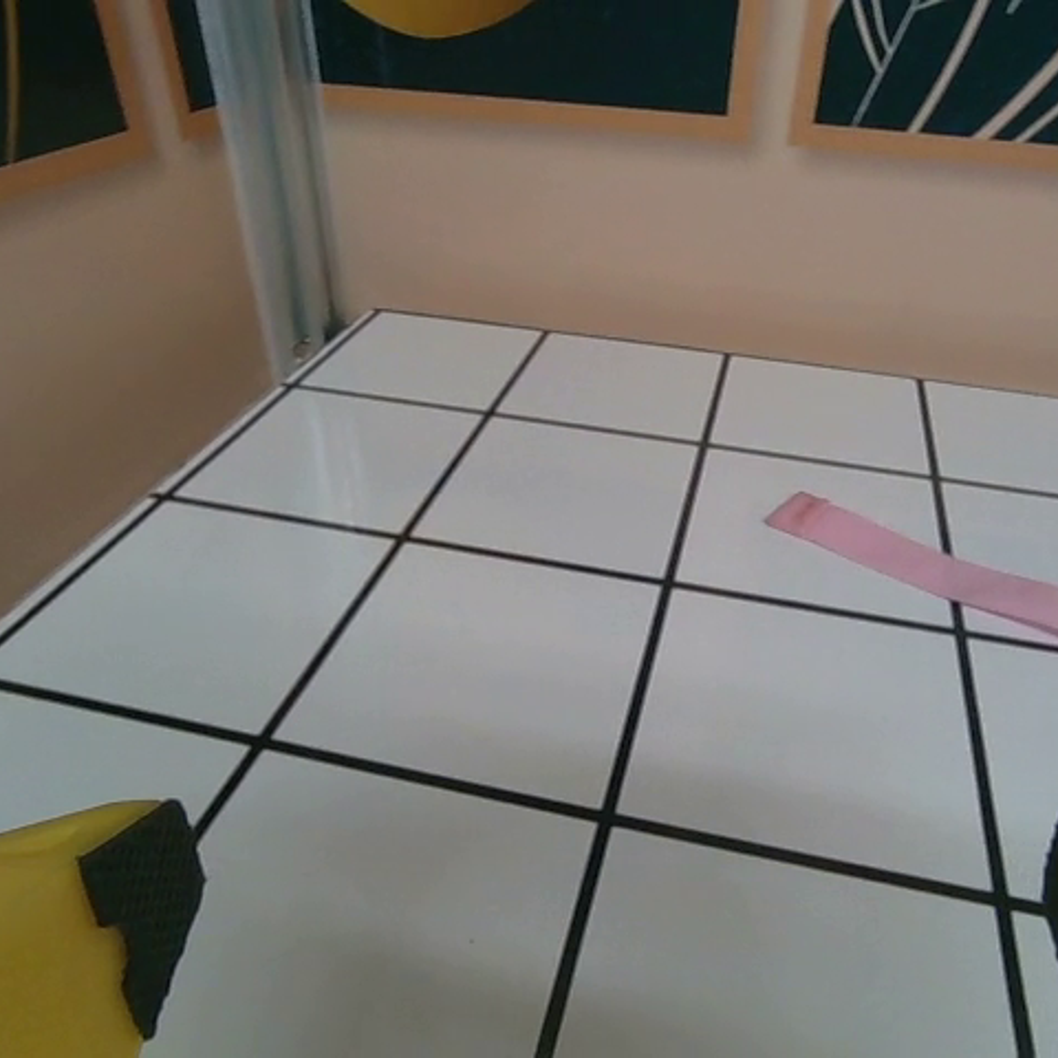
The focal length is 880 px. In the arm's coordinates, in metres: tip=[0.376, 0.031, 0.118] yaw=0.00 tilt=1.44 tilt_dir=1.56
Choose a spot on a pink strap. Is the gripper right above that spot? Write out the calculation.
Pink strap: pixel (1052, 607)
Going straight down, the gripper lands: below the picture
Error right in the picture ≈ 0.158 m
Error up in the picture ≈ 0.178 m
Picture right, in the arm's axes = (cos(yaw), sin(yaw)) = (cos(0.00), sin(0.00)) = (1.000, 0.000)
Picture up, in the arm's axes = (-sin(yaw), cos(yaw)) = (0.000, 1.000)
Move = error right × picture right + error up × picture up = 0.158 × (1.000, 0.000) + 0.178 × (0.000, 1.000) = (0.158, 0.178) m
New position = tip + move = (0.376, 0.031) + (0.158, 0.178) = (0.534, 0.209) m
Distance to move = √(0.158² + 0.178²) = 0.238 m
Lined up (within 0.02 m)? 0.238 ≥ 0.02, so no
